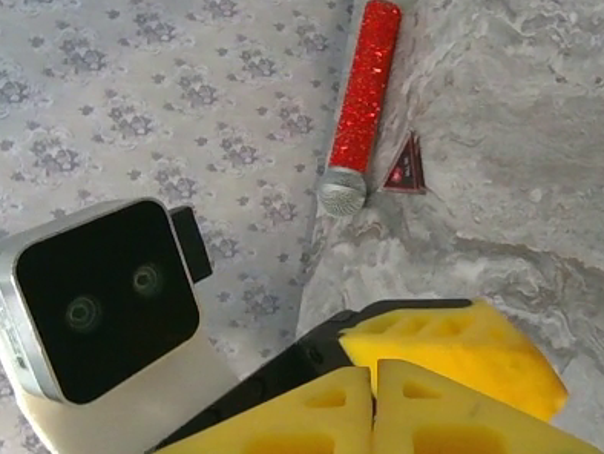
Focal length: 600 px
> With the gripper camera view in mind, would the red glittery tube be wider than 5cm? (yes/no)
No.
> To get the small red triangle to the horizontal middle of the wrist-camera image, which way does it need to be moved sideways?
Left.
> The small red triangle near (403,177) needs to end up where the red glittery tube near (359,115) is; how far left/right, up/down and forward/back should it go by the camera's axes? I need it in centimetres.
4.2cm to the left, then 6.2cm up, then 6.0cm forward.
